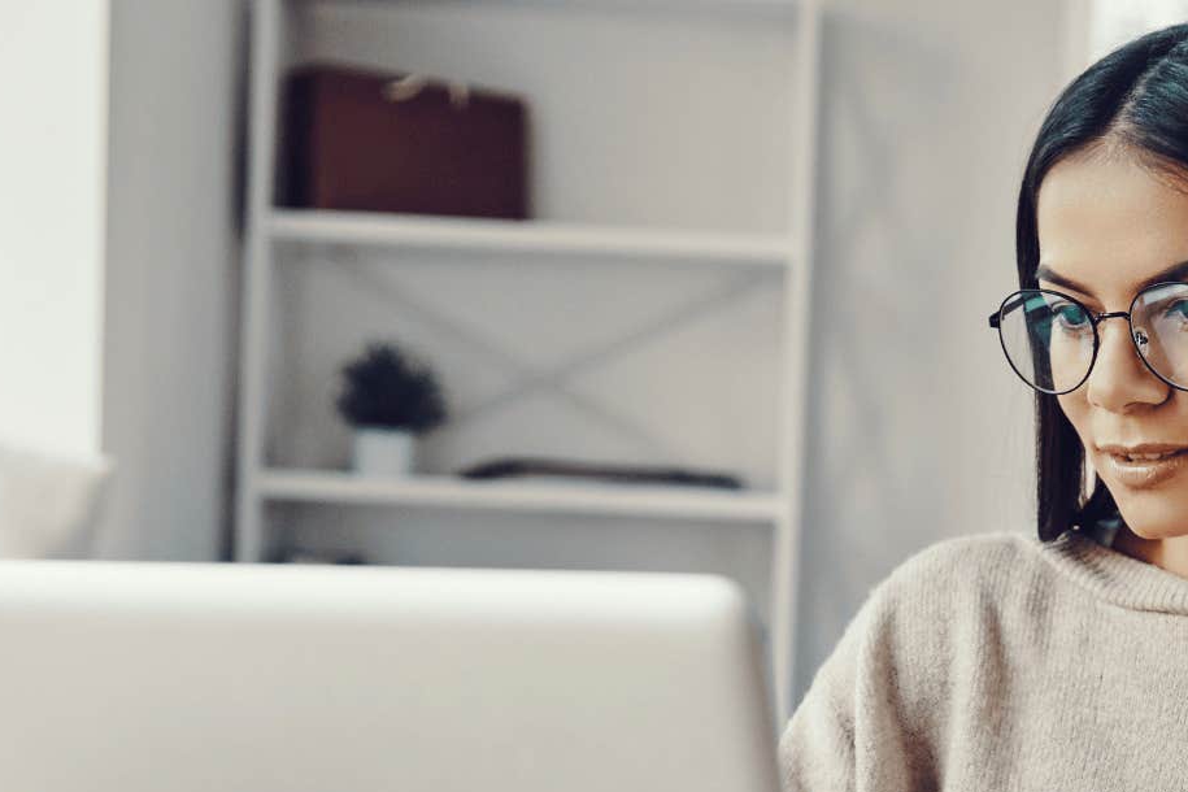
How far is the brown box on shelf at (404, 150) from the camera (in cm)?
333.8
